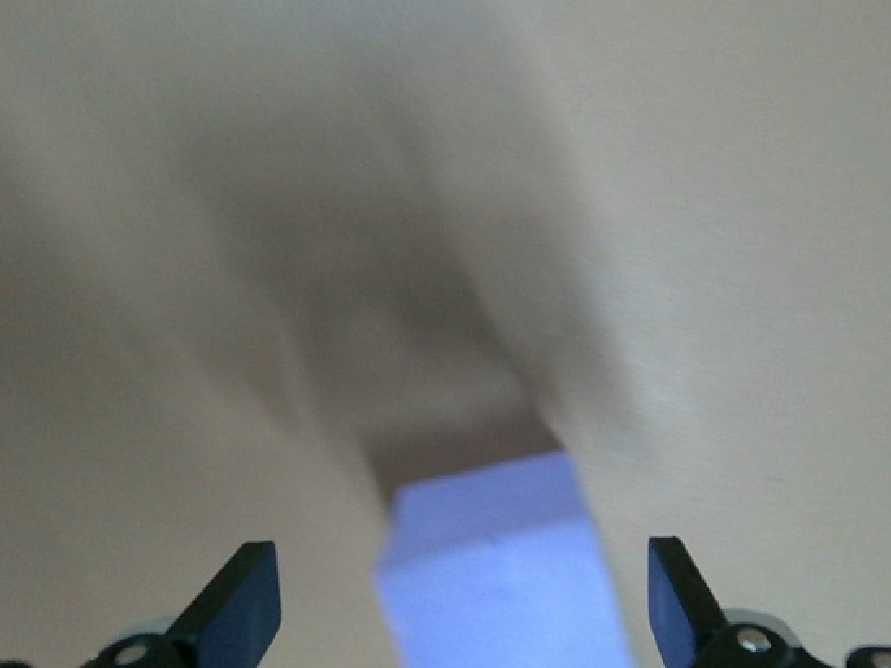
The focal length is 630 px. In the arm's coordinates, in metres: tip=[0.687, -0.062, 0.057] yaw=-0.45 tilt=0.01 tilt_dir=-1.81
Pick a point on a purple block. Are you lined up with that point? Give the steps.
Purple block: at (501, 595)
Spot straight below the gripper: (464, 546)
Offset right in the picture ≈ 0.009 m
Offset up in the picture ≈ -0.011 m
Picture right, in the arm's axes = (cos(yaw), sin(yaw)) = (cos(-0.45), sin(-0.45)) = (0.900, -0.435)
Picture up, in the arm's axes = (-sin(yaw), cos(yaw)) = (0.435, 0.900)
Move = offset right * picture right + offset up * picture up = 0.009 * (0.900, -0.435) + (-0.011) * (0.435, 0.900) = (0.003, -0.014) m
New position = tip + move = (0.687, -0.062) + (0.003, -0.014) = (0.690, -0.076) m
Length of the move = sqrt(0.003^2 + (-0.014)^2) = 0.014 m
Lined up (within 0.02 m)? 0.014 < 0.02, so yes
